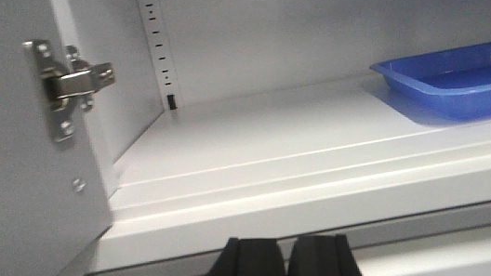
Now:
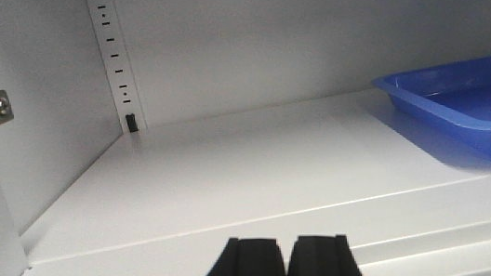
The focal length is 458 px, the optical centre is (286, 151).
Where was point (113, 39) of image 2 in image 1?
[158, 32]
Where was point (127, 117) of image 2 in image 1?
[168, 97]
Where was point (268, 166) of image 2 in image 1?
[285, 128]
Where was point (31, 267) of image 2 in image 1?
[120, 187]
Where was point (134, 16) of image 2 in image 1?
[175, 13]
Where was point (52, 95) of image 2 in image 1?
[119, 73]
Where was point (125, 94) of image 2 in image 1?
[166, 77]
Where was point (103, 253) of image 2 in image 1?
[171, 177]
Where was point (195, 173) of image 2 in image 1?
[229, 134]
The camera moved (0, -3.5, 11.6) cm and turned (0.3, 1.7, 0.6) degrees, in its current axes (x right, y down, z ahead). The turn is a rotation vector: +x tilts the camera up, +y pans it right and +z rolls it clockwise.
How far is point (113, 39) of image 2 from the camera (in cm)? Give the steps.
Same point in image 1: (158, 32)
Lens distortion: small
Without the rotation = (158, 32) rotated by (-0.3, -1.7, -0.6) degrees = (142, 35)
Parallax in x = 142 - 113 = 29 px
Pixels from centre = 142 - 286 = -144 px
Depth = (focal length * move right - pixels from centre * move ahead) / parallax = (458 * 0 - (-144) * 11.6) / 29 = (0 - (-1670.4)) / 29 = 1670.4 / 29 = 57.6 cm
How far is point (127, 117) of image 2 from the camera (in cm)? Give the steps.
Same point in image 1: (168, 97)
Lens distortion: small
Without the rotation = (168, 97) rotated by (-0.3, -1.7, -0.6) degrees = (153, 100)
Parallax in x = 153 - 127 = 26 px
Pixels from centre = 153 - 286 = -133 px
Depth = (focal length * move right - pixels from centre * move ahead) / parallax = (458 * 0 - (-133) * 11.6) / 26 = (0 - (-1542.8)) / 26 = 1542.8 / 26 = 59.3 cm
